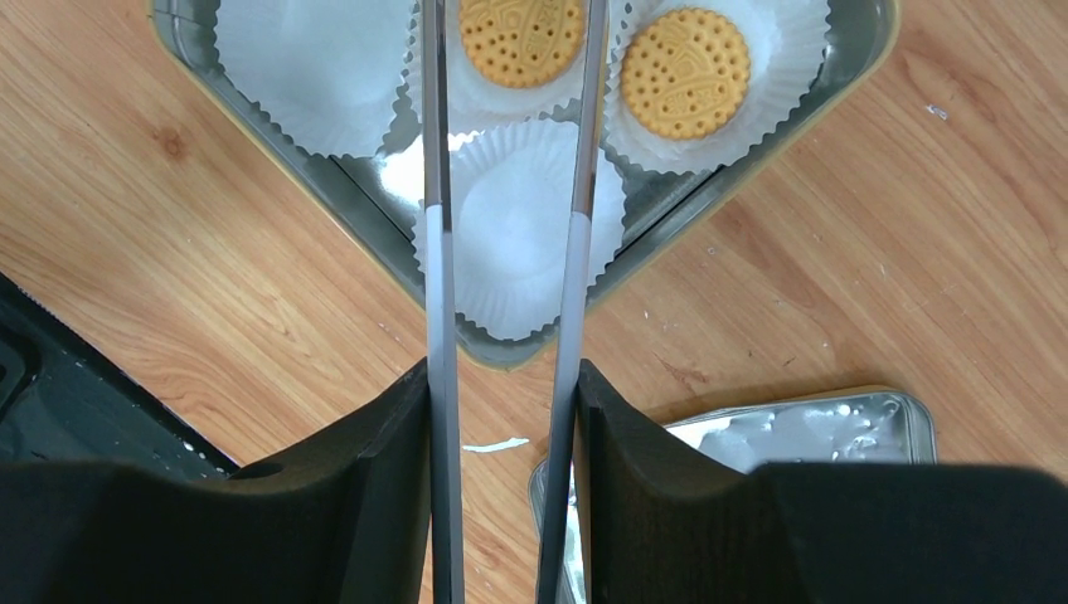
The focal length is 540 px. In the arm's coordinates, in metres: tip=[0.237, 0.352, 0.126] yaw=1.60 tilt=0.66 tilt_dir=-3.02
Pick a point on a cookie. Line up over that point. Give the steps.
Cookie: pixel (688, 55)
Spot straight below the gripper: (532, 301)
Offset right in the image: about 0.061 m
Offset up in the image: about 0.098 m
Image right, in the arm's axes = (cos(yaw), sin(yaw)) = (cos(1.60), sin(1.60)) = (-0.029, 1.000)
Image up, in the arm's axes = (-sin(yaw), cos(yaw)) = (-1.000, -0.029)
Move = offset right * image right + offset up * image up = 0.061 * (-0.029, 1.000) + 0.098 * (-1.000, -0.029) = (-0.100, 0.058) m
Goal = tip + move = (0.237, 0.352) + (-0.100, 0.058) = (0.137, 0.410) m
Distance to move = sqrt((-0.100)^2 + 0.058^2) = 0.116 m
Lined up before moving (within 0.02 m)? 0.116 >= 0.02, so no
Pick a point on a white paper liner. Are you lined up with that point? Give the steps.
White paper liner: pixel (312, 62)
Spot straight below the gripper: (532, 301)
Offset right in the image: about -0.089 m
Offset up in the image: about 0.100 m
Image right, in the arm's axes = (cos(yaw), sin(yaw)) = (cos(1.60), sin(1.60)) = (-0.029, 1.000)
Image up, in the arm's axes = (-sin(yaw), cos(yaw)) = (-1.000, -0.029)
Move = offset right * image right + offset up * image up = -0.089 * (-0.029, 1.000) + 0.100 * (-1.000, -0.029) = (-0.097, -0.092) m
Goal = tip + move = (0.237, 0.352) + (-0.097, -0.092) = (0.140, 0.260) m
Distance to move = sqrt((-0.097)^2 + (-0.092)^2) = 0.134 m
Lined up (within 0.02 m)? 0.134 >= 0.02, so no
